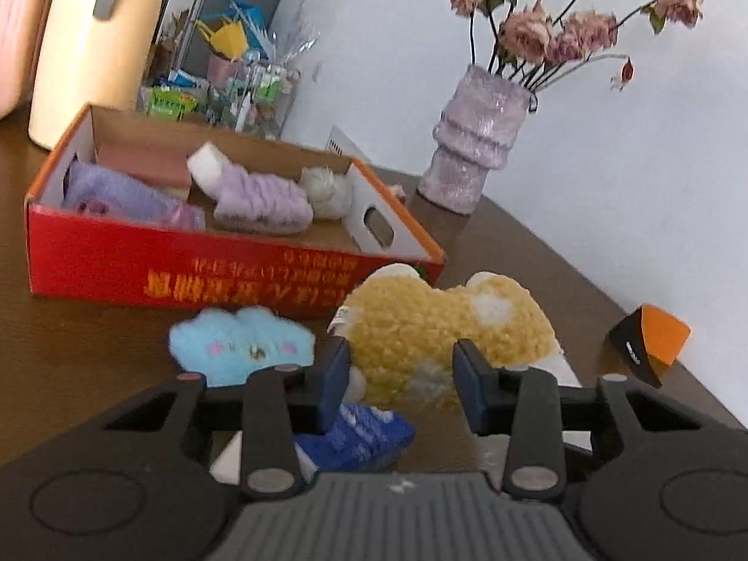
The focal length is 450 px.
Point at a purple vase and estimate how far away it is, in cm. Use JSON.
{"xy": [475, 134], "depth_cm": 71.1}
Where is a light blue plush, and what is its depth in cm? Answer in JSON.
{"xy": [221, 344], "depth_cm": 24.0}
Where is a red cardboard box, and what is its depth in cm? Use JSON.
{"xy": [87, 257], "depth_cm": 23.7}
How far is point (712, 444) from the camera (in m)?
0.057
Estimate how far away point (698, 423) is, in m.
0.069
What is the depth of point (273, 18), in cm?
275.8
